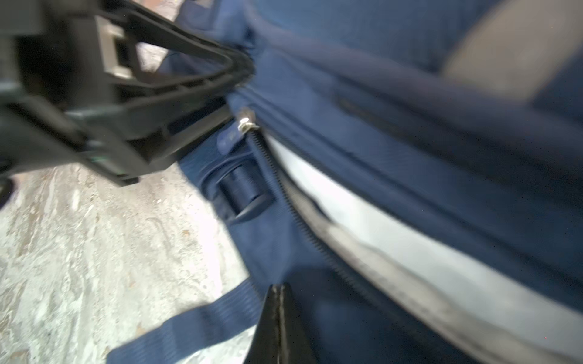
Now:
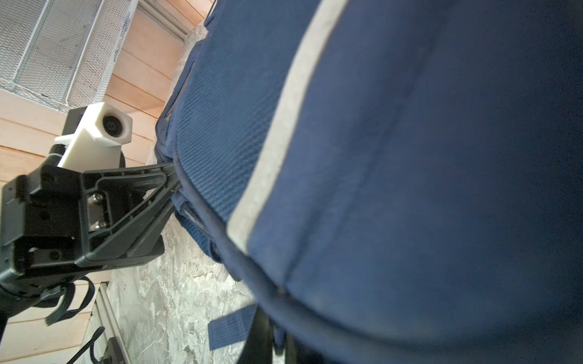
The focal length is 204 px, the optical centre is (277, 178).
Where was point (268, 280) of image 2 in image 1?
moved
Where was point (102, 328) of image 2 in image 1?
out of view
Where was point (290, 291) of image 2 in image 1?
moved
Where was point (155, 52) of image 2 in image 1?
out of view
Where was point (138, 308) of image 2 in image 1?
out of view
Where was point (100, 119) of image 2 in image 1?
out of view
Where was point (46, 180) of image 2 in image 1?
moved
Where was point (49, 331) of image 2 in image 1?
out of view
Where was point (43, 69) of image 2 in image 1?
out of view
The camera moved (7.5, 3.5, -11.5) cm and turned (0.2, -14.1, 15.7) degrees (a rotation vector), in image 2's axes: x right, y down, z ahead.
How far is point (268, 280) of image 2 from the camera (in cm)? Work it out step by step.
Match in image 1: it moved, so can't triangulate
Depth by eye ≈ 7.0 cm
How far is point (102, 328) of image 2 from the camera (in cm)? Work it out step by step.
Match in image 1: out of view, so can't triangulate
Depth by eye ≈ 39.4 cm
